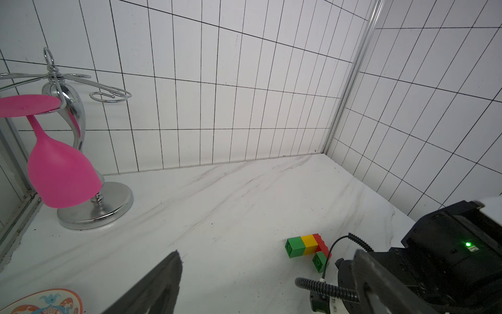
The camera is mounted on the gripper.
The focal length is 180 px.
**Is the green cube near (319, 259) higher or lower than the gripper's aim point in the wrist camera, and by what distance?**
Down 12.1 inches

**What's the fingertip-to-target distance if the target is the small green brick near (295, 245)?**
Approx. 15.2 inches

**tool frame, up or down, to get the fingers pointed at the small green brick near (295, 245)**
Down

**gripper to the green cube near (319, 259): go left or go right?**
Right

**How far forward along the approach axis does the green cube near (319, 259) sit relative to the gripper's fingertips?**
Approx. 8.4 inches

